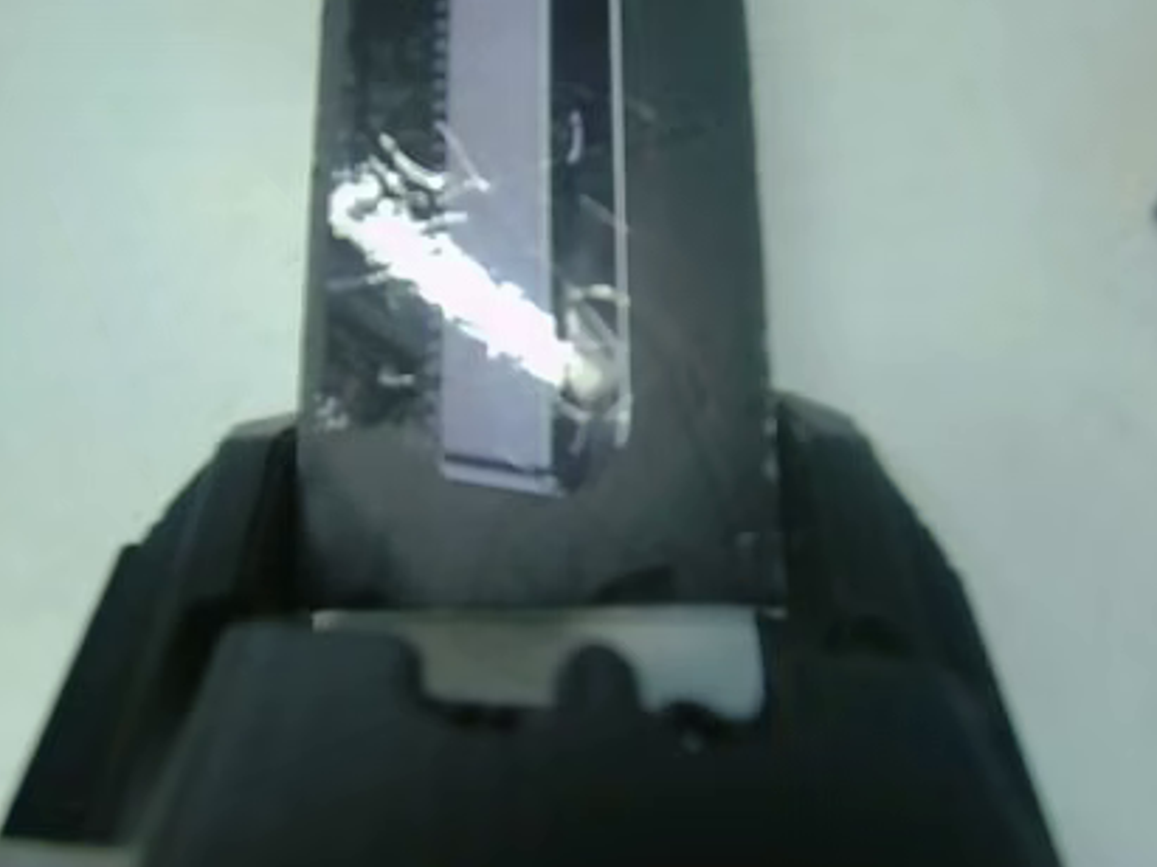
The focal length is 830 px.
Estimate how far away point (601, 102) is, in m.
0.098
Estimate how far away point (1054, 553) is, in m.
0.121
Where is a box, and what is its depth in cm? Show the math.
Pixel: (539, 409)
Endpoints: (316, 209), (755, 209)
Apparent span = 755 - 316 = 439 px
Physical span ≈ 5.2 cm
Distance = focal length · physical span / apparent span = 830 · 5.2 / 439 = 9.8 cm
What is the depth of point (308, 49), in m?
0.134
